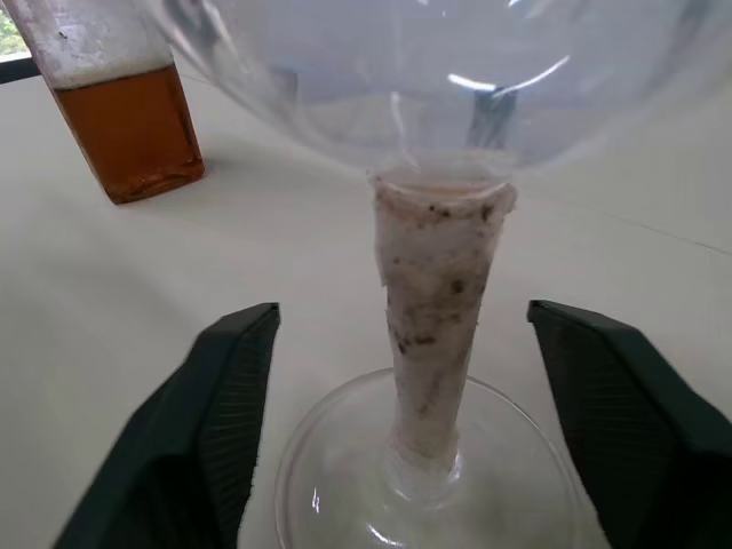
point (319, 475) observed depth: 0.115 m
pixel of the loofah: not in this picture
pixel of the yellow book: not in view
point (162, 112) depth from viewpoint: 0.221 m
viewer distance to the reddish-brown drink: 0.218 m
